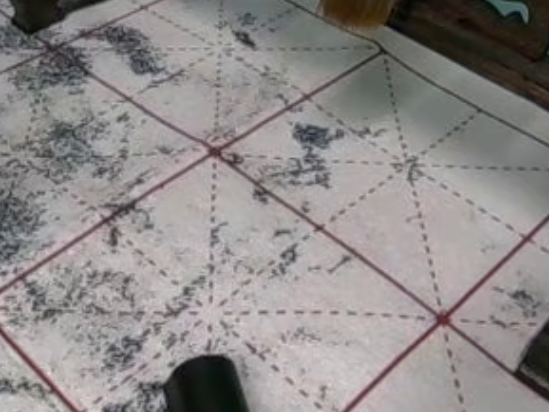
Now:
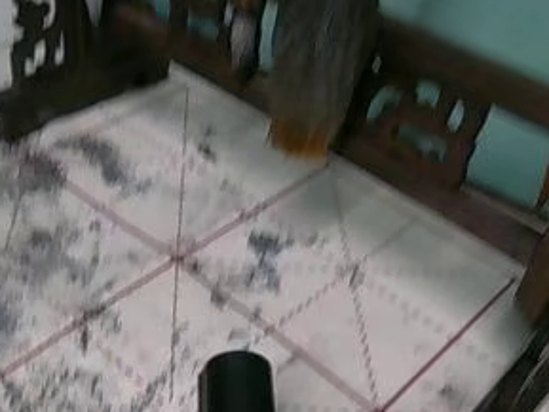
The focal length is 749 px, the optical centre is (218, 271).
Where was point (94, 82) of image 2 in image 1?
out of view
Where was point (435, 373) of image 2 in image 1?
[507, 274]
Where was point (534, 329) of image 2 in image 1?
out of view
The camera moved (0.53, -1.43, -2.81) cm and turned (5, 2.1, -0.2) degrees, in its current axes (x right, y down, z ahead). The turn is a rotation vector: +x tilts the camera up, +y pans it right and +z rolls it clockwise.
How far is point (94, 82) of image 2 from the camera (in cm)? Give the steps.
Same point in image 1: out of view, so can't triangulate
Depth by eye: about 37.3 cm
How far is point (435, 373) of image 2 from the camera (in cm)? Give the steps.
Same point in image 1: (507, 274)
Lens distortion: small
With the camera's turn undone = (507, 274) rotated by (-5, -2.1, 0.2) degrees = (477, 340)
Disparity in x = 477 - 435 = 42 px
Pixels from centre = 477 - 218 = 259 px
Depth = (focal length * move right - pixels from centre * move ahead) / disparity = (749 * 0.53 - 259 * (-2.81)) / 42 = (396.97 - (-727.79)) / 42 = 1124.76 / 42 = 26.8 cm
